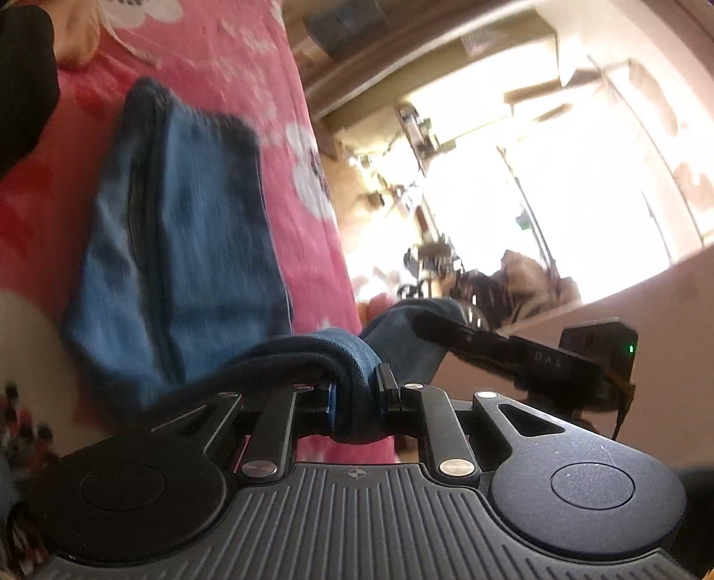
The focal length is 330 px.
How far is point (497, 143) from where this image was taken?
242.6 cm

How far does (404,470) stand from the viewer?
0.201 feet

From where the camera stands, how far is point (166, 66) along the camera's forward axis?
27.9 centimetres

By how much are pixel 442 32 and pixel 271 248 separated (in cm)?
174.1

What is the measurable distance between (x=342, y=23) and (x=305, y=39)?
0.714ft

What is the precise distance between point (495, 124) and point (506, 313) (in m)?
1.55

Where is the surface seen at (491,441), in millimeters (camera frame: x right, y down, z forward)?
(33, 37, 73)

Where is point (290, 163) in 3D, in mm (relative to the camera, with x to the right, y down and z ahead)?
(-97, -186, 450)

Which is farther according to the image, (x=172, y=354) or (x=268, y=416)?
(x=172, y=354)

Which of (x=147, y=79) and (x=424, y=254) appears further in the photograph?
(x=424, y=254)

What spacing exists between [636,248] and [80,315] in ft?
10.42

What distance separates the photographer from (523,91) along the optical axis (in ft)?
6.18

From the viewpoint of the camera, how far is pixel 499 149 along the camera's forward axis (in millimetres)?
2660

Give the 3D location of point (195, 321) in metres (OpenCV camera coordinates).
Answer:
(-0.122, 0.021, 0.231)

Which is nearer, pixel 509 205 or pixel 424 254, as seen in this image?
pixel 424 254

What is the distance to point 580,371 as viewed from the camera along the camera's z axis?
7.15 inches

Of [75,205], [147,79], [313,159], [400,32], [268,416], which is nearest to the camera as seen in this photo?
[268,416]

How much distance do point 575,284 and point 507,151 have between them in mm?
1688

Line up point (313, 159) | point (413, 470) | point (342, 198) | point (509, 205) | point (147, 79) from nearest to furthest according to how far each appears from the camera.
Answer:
point (413, 470), point (147, 79), point (313, 159), point (342, 198), point (509, 205)

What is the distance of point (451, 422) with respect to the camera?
7.8 cm

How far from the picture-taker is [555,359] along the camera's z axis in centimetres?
19.3

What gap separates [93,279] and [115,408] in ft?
0.27

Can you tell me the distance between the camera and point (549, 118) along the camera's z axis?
2122mm
